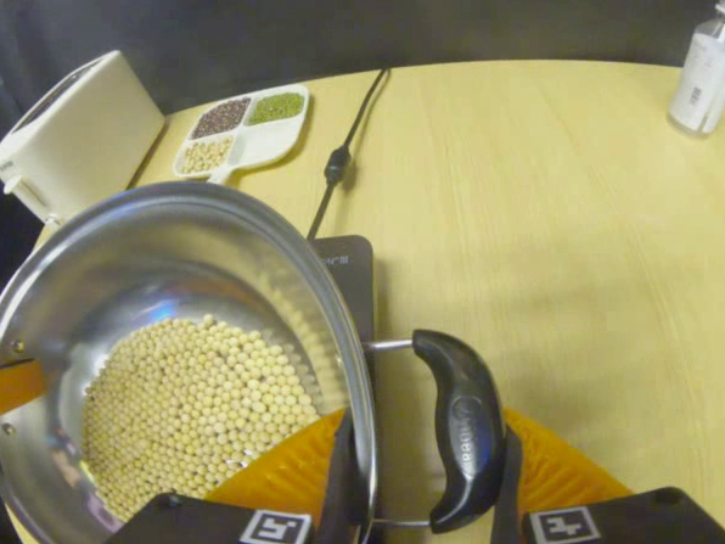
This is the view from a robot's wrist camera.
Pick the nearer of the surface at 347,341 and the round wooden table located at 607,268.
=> surface at 347,341
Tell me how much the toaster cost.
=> The photo can't show what the toaster cost.
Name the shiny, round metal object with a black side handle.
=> A cooking pot
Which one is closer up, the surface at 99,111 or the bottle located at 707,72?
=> bottle located at 707,72
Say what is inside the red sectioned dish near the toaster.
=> The dish is white; it holds beans.
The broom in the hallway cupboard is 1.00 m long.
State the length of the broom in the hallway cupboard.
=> 1.00 m
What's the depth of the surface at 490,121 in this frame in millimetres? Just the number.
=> 361
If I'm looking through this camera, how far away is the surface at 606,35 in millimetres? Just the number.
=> 354
